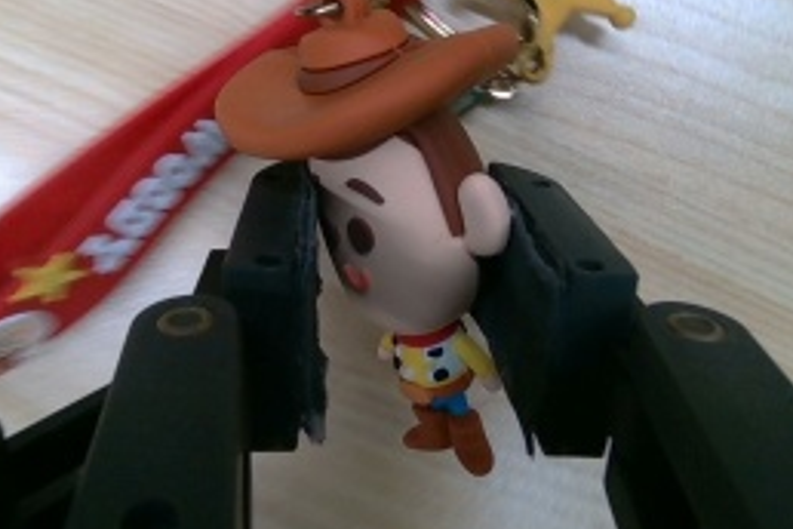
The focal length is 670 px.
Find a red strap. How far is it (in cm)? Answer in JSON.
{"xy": [47, 262], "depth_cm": 11.7}
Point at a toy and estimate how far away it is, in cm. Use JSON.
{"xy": [345, 118], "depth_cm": 8.6}
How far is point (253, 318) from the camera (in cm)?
7.6
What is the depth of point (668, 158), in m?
0.122
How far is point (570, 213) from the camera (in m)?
0.085
